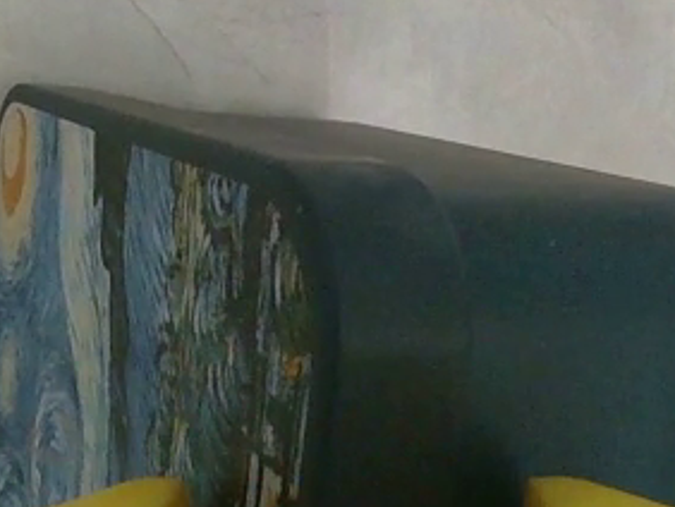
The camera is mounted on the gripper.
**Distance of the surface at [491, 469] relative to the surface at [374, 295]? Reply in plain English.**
Looks like 2.6 cm.

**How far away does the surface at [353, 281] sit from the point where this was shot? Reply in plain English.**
Its depth is about 7.7 cm.

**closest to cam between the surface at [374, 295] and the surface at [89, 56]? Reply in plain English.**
That would be the surface at [374, 295].

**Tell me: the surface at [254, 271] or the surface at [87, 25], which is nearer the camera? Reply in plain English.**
Pretty sure it's the surface at [254, 271].

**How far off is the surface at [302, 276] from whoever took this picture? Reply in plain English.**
Somewhere near 7.9 cm.

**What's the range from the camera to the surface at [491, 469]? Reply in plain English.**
Roughly 9.2 cm.

